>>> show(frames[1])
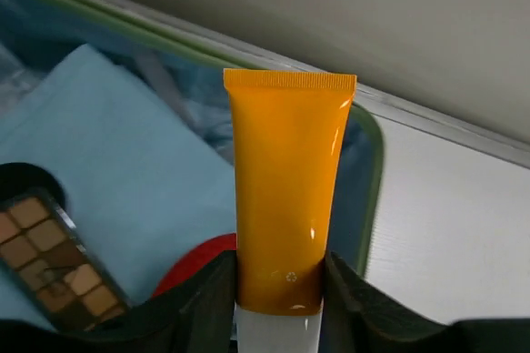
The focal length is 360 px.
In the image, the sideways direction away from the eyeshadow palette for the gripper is right.
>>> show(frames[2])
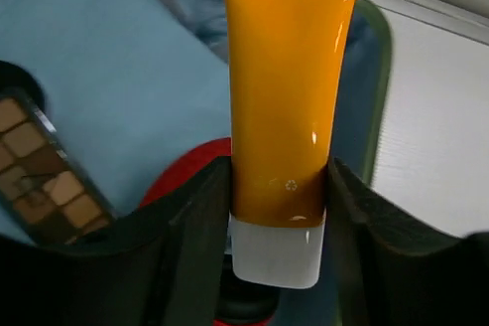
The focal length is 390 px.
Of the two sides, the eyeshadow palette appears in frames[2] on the left.
